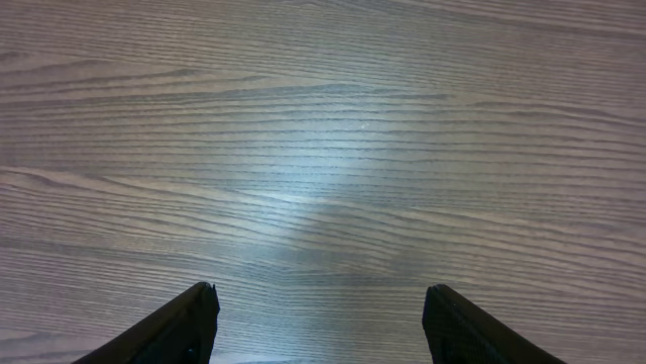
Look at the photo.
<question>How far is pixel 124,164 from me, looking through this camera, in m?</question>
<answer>about 0.337 meters</answer>
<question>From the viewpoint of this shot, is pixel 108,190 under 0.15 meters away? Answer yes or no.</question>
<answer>no</answer>
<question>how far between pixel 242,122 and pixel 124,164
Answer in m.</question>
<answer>about 0.129 meters</answer>
